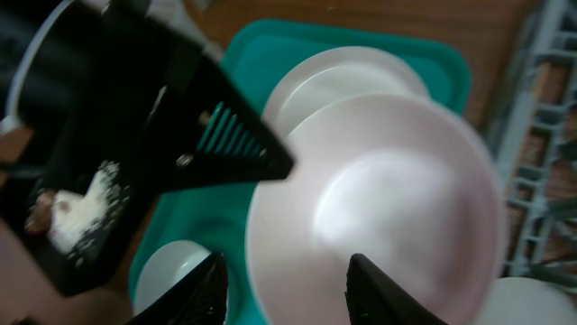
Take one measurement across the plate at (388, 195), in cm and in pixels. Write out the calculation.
Physical size ≈ 11.7 cm
Edge pixels: (251, 209), (503, 209)
Size in the image = 503 - 251 = 252 px
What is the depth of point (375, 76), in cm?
33.1
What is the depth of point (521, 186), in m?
0.254
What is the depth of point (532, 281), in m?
0.198
